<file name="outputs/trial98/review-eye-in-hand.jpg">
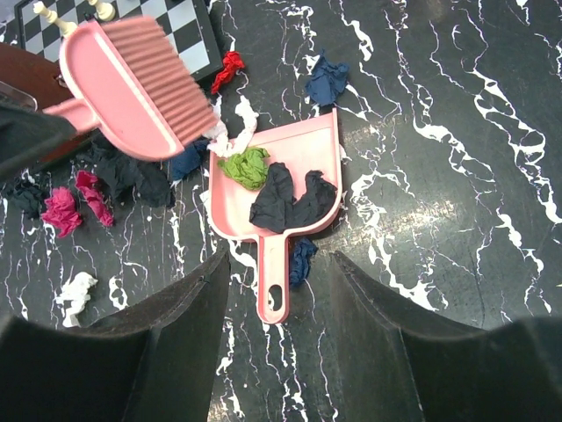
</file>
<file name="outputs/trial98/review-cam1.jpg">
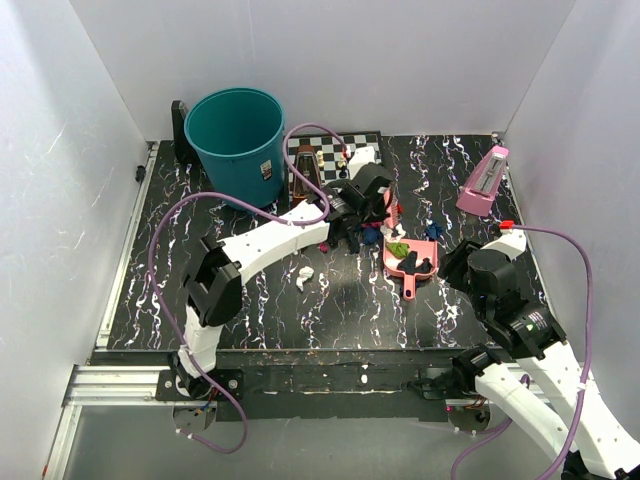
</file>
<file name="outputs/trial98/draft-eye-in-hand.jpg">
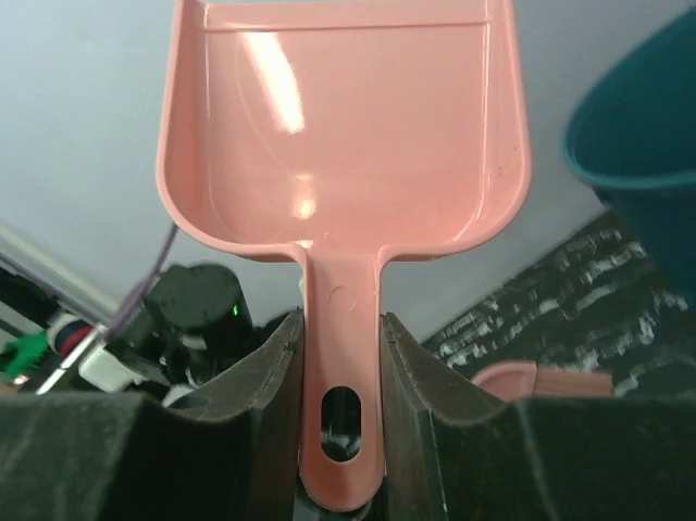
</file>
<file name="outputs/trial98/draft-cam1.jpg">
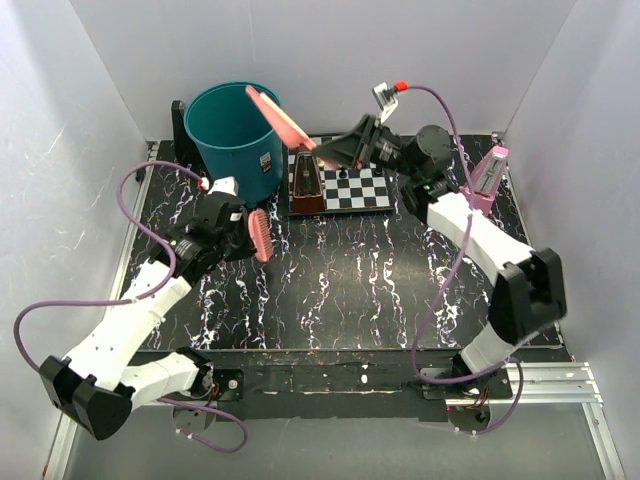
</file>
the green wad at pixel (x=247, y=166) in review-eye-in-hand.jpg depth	36cm
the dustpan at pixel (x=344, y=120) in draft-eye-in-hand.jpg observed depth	19cm
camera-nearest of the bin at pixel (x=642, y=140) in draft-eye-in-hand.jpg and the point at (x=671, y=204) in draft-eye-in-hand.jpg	The point at (x=671, y=204) in draft-eye-in-hand.jpg
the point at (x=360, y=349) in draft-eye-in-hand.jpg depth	14cm
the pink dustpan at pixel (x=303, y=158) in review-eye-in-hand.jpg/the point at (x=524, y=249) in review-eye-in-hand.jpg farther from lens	The pink dustpan at pixel (x=303, y=158) in review-eye-in-hand.jpg
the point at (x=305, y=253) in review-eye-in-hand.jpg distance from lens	33cm
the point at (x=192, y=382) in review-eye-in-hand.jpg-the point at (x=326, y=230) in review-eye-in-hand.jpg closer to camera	The point at (x=192, y=382) in review-eye-in-hand.jpg
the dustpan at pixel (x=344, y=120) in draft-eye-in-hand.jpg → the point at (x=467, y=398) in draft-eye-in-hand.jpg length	14cm
